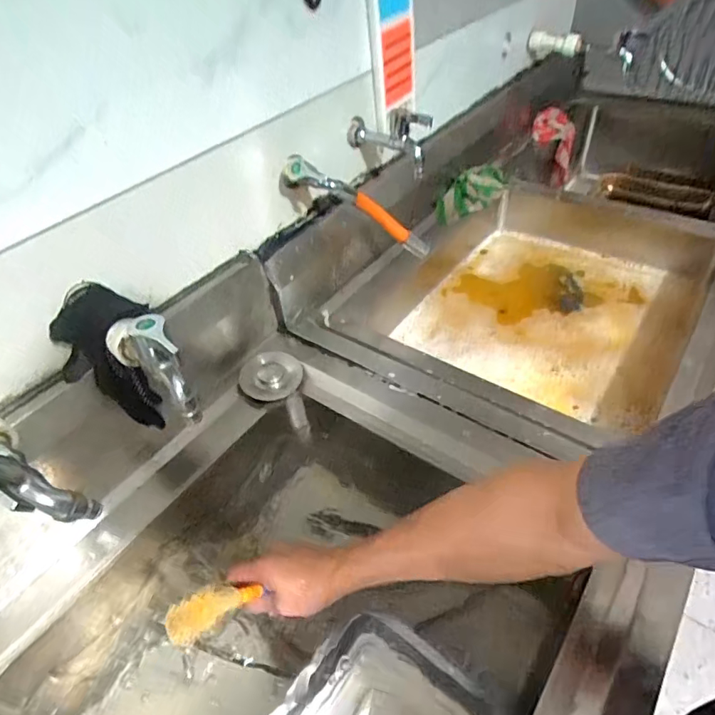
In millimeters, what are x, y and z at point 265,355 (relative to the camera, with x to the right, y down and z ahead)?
(-128, -2, 672)

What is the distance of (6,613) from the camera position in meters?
0.477

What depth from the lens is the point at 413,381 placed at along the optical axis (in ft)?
2.104

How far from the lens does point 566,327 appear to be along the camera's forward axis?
0.838 m

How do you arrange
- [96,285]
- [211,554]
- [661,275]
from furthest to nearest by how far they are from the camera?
[661,275] > [211,554] > [96,285]

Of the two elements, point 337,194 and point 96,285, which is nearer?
point 96,285

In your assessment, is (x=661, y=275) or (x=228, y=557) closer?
(x=228, y=557)

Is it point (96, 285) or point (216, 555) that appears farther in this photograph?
point (216, 555)

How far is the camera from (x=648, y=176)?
123.6 cm

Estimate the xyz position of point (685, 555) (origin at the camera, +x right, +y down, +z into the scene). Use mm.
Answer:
(188, 113, 278)

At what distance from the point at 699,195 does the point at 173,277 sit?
130.5 cm

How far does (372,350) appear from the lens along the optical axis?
2.274 ft

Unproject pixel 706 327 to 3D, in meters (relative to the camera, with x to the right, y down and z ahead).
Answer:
(0.520, -0.045, 0.724)

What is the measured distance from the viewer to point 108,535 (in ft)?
1.833

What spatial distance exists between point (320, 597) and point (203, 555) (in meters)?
0.175

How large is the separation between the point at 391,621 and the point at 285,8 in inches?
28.99

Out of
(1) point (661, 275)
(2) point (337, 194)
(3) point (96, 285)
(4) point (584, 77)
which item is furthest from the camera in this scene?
(4) point (584, 77)

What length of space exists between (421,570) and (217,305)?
0.404 meters

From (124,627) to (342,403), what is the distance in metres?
0.353

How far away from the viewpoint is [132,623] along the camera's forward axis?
0.550 m

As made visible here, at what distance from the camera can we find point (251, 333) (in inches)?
27.76

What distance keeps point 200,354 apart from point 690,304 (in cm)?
85.6

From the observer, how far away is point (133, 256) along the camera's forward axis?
0.527 meters
